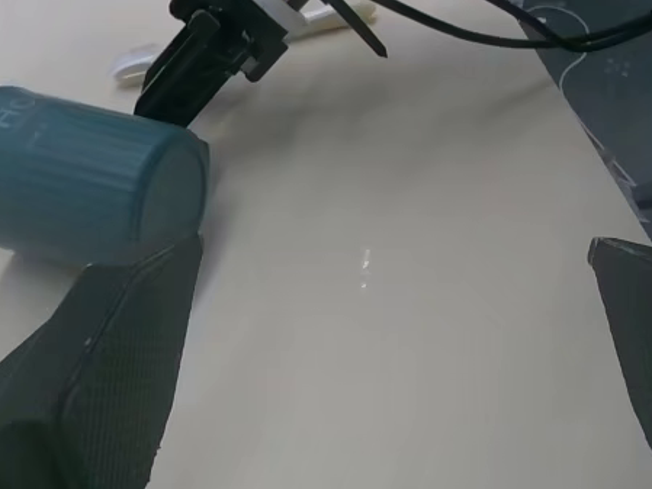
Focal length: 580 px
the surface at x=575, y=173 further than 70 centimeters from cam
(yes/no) no
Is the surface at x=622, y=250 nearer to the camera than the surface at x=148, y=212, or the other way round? Looks like the surface at x=622, y=250.
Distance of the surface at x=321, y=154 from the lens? 32.5 centimeters from the camera.
